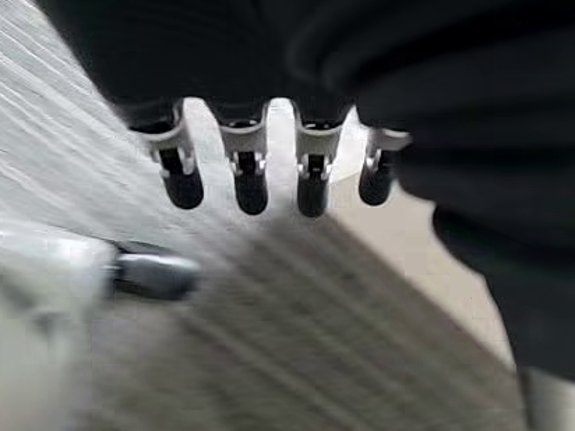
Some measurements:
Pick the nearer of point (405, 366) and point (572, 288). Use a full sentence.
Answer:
For point (405, 366) versus point (572, 288), closer to the camera is point (572, 288).
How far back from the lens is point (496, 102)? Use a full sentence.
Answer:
Point (496, 102) has a depth from the camera of 6.1 centimeters.
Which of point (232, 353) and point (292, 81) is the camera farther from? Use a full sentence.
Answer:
Between point (232, 353) and point (292, 81), the object deeper in the scene is point (232, 353).
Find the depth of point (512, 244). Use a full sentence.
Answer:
The camera sees point (512, 244) at a depth of 7.6 centimeters.
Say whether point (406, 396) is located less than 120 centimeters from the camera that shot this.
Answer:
yes
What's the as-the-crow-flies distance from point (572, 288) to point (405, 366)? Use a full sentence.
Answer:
Measured point to point, point (572, 288) and point (405, 366) are 67.1 centimeters apart.
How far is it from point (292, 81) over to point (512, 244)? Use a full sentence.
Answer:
The distance separating point (292, 81) and point (512, 244) is roughly 5.6 centimeters.
